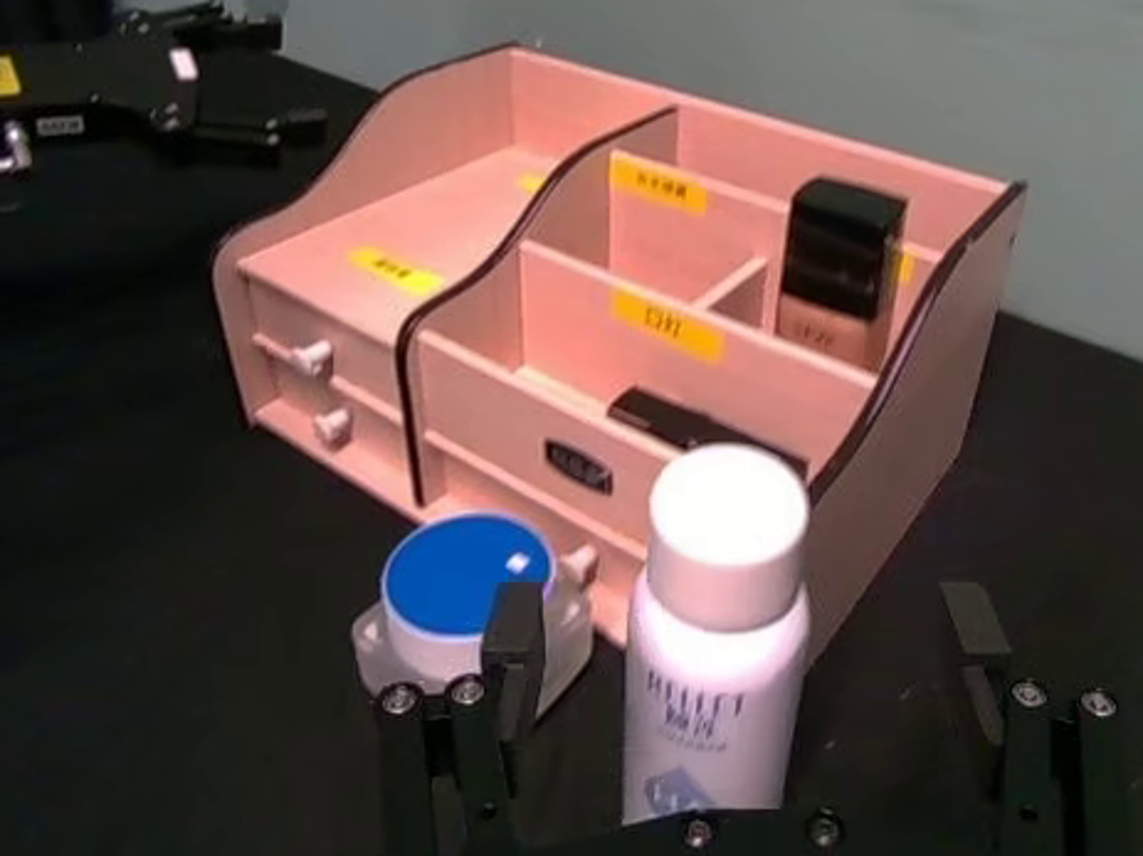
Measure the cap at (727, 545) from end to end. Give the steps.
Real size ≈ 4.0 cm
Edge pixels: (722, 631), (733, 446)
Apparent size = √((733 − 722)² + (631 − 446)²) = 185 px
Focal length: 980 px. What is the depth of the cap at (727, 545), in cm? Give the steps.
Depth = focal length × real size / apparent size = 980 × 4.0 / 185 = 21.2 cm
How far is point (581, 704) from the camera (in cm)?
33.3
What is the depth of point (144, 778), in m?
0.302
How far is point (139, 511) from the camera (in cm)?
39.6
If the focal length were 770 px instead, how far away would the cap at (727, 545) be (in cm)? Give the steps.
Depth = focal length × real size / apparent size = 770 × 4.0 / 185 = 16.6 cm
